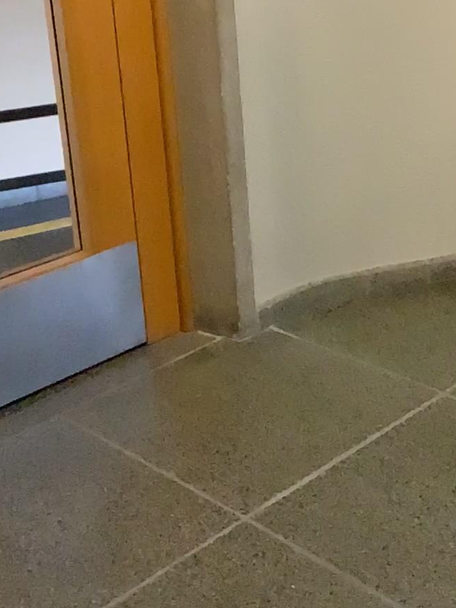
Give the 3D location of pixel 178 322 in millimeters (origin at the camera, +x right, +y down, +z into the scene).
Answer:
(-137, 50, 3151)

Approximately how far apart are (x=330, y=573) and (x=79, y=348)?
3.59 ft

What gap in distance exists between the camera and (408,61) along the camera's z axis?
10.4 feet

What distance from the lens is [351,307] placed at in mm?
3284

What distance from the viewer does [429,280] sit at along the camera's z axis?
11.1ft

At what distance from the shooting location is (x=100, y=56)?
9.33 feet

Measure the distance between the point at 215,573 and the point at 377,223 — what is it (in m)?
1.45

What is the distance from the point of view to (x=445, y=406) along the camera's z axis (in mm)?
2730

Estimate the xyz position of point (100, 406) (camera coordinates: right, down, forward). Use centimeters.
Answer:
(-32, 26, 288)

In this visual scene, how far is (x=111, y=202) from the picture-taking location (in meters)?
3.01

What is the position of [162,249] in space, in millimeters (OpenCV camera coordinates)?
(-179, -152, 3081)

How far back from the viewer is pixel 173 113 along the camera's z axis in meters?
2.93

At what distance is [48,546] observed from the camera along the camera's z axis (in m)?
2.32

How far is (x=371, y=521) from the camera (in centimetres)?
232
